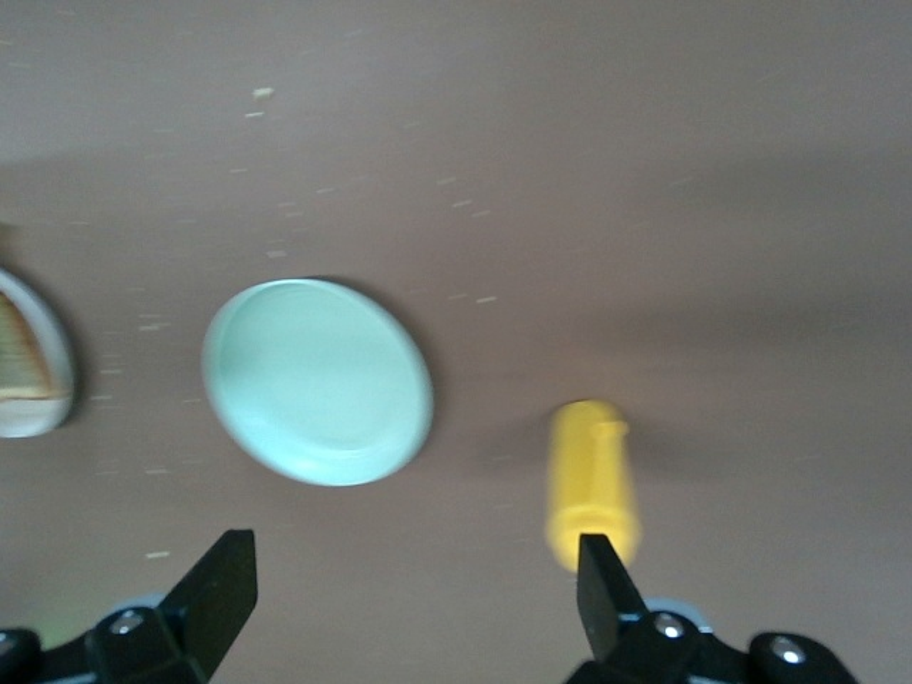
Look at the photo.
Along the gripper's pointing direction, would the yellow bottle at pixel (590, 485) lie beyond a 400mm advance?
Nope.
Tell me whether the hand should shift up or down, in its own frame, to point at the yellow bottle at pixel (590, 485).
Down.
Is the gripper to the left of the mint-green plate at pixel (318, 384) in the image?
Nope.
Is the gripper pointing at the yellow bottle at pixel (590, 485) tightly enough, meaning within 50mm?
Nope.
